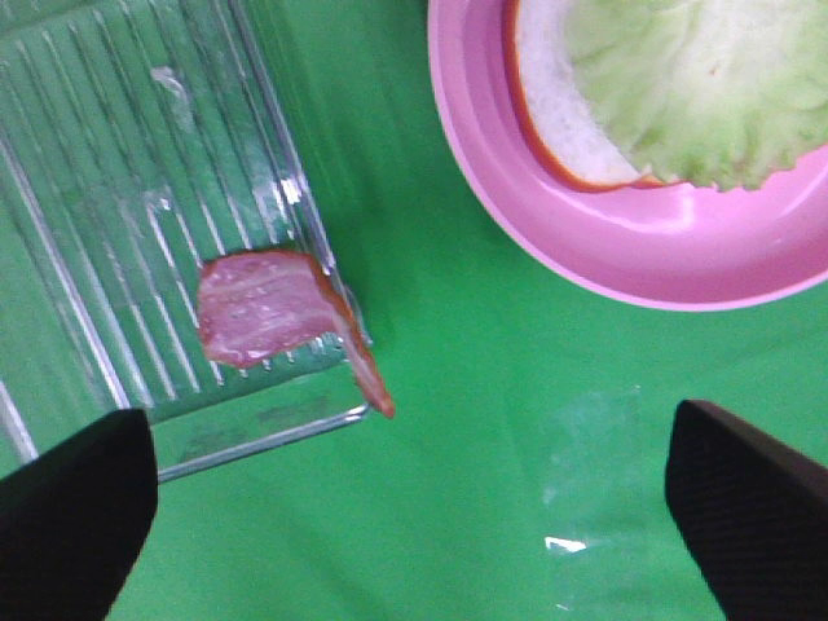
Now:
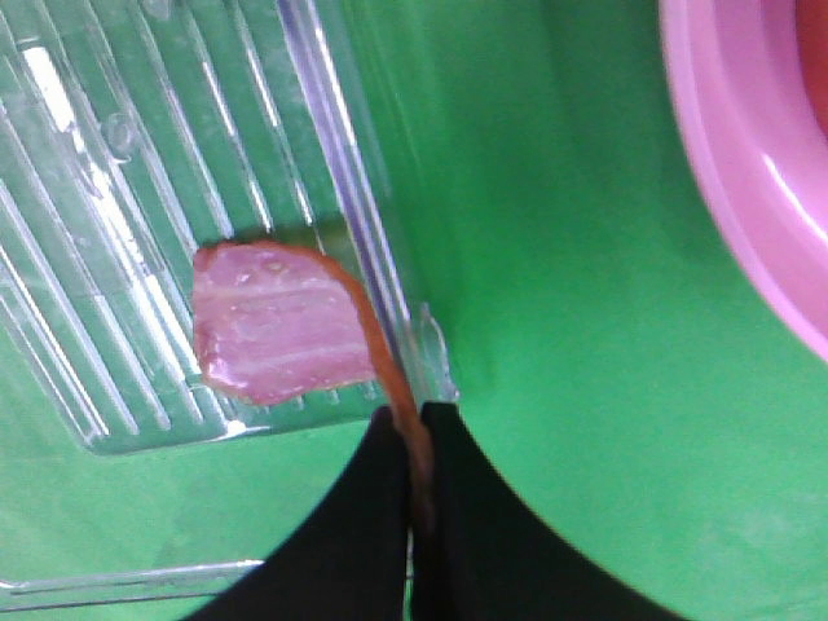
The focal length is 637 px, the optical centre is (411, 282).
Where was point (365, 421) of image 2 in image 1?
[308, 375]
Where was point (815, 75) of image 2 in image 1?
[522, 133]
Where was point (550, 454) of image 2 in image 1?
[435, 384]
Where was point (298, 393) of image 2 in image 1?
[267, 357]
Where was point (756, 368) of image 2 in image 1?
[542, 306]
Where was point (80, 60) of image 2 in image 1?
[135, 155]
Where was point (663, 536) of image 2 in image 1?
[515, 437]
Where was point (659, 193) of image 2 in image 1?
[467, 205]
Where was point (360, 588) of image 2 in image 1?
on the gripper
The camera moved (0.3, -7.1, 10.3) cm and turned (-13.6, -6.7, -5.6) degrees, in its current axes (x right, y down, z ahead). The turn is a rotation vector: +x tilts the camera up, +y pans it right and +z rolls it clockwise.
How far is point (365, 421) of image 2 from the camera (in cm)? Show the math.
Same point in image 1: (308, 375)
Lens distortion: small
Corrected for the turn = (308, 375) rotated by (13.6, 6.7, 5.6) degrees = (383, 216)
Parallax in y = 216 - 421 = -205 px
Pixels from centre = 216 - 282 = -66 px
Depth = (focal length * move down - pixels from centre * move ahead) / parallax = (637 * (-7.1) - (-66) * 10.3) / (-205) = (-4522.7 - (-679.8)) / (-205) = -3842.9 / (-205) = 18.7 cm
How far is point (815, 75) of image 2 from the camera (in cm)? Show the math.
Same point in image 1: (522, 133)
Lens distortion: small
Corrected for the turn = (522, 133) rotated by (13.6, 6.7, 5.6) degrees = (639, -29)
Parallax in x = 639 - 815 = -176 px
Pixels from centre = 639 - 411 = 228 px
Depth = (focal length * move right - pixels from centre * move ahead) / parallax = (637 * 0.3 - 228 * 10.3) / (-176) = (191.1 - 2348.4) / (-176) = -2157.3 / (-176) = 12.3 cm
